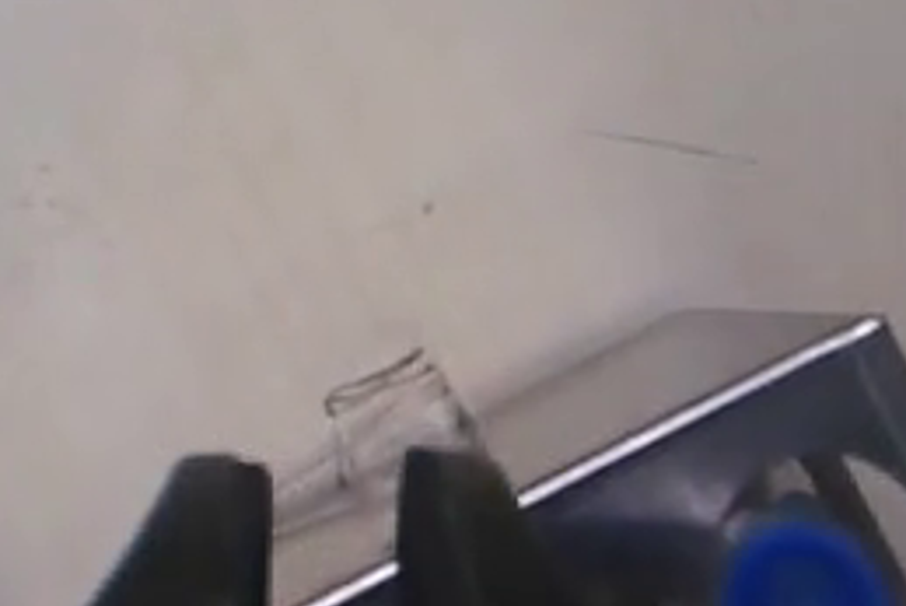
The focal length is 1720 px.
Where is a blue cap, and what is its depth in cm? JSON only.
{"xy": [806, 604], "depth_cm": 12.8}
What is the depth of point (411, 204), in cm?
25.4
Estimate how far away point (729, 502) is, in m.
0.16
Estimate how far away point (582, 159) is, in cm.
25.6
